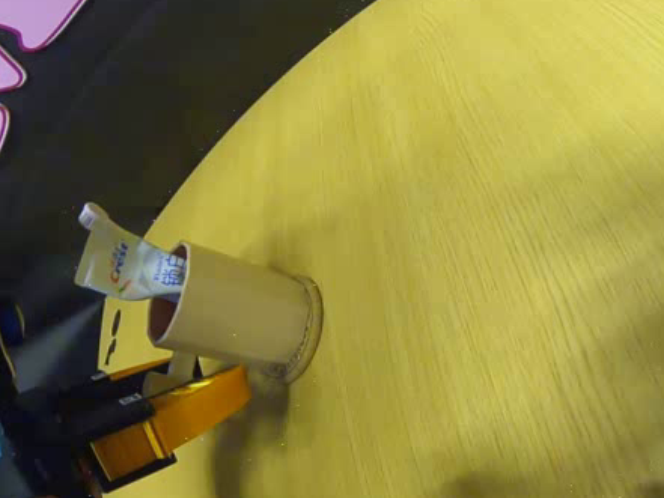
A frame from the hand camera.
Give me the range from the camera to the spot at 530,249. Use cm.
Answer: 24.4 centimeters.
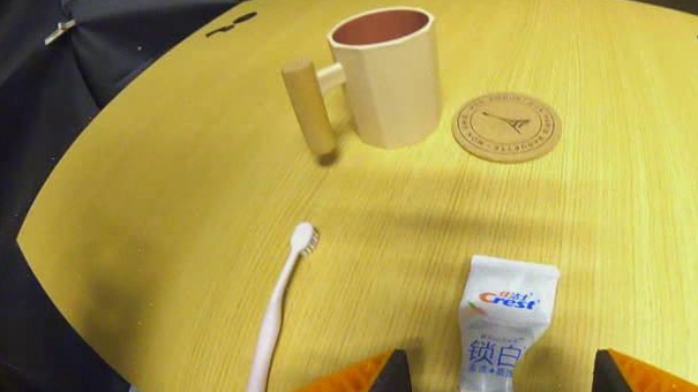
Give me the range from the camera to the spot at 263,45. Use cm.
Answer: 52.1 centimeters.
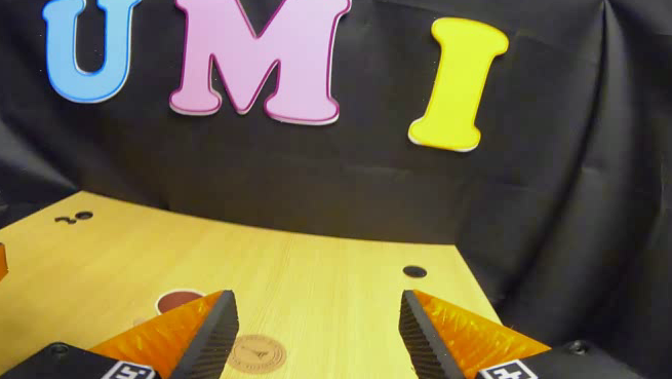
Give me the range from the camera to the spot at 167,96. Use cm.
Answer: 62.3 centimeters.
